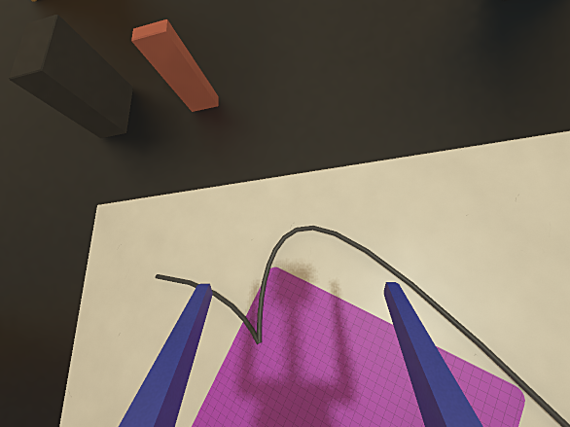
[request] Where along the depth axis is the spot at pixel x=308, y=19, counting from the camera, in m? Return JSON.
[reply] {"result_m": 1.43}
[request] Verify: the spot at pixel x=298, y=15 has smaller depth from the camera than the spot at pixel x=20, y=74. Return JSON.
[reply] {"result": false}
[request] camera to the spot at pixel x=288, y=160 distance pls
[m] Return JSON.
[reply] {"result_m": 1.20}
[request] Check: the spot at pixel x=488, y=100 nearer than 1.8 m to camera? Return JSON.
[reply] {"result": true}
[request] So how far is the spot at pixel x=298, y=15 from the spot at pixel x=20, y=74, in m? Return JSON.
[reply] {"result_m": 1.27}
[request] Tell me how far into the scene the spot at pixel x=12, y=63 sits, measured from the camera. [m] Return JSON.
[reply] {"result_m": 1.96}
[request] What is the depth value of the spot at pixel x=70, y=88, in m? Return JSON.
[reply] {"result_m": 1.20}
